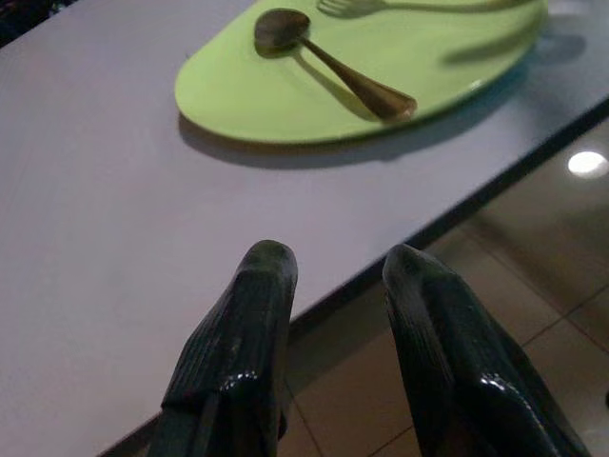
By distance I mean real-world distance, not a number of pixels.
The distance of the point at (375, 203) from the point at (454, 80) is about 7.3 centimetres.
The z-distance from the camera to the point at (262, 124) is 21.9 centimetres.
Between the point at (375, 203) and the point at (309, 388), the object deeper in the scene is the point at (309, 388).
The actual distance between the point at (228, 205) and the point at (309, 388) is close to 66.4 centimetres.
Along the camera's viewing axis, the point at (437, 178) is 17.2 centimetres out.
